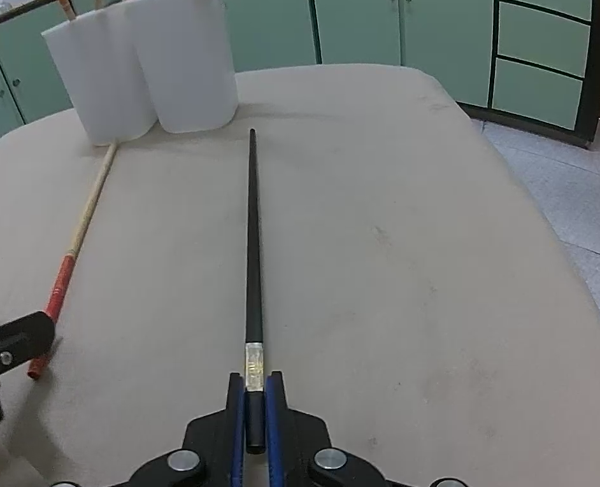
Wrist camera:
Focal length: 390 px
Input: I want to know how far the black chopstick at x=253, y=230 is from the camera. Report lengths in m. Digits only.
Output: 0.19
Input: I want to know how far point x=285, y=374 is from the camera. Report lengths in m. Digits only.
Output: 0.14
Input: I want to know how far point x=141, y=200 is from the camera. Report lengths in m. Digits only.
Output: 0.24
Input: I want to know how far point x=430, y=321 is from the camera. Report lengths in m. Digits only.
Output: 0.15
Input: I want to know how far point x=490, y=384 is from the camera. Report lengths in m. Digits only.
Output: 0.12
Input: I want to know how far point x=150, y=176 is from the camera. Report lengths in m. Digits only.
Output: 0.26
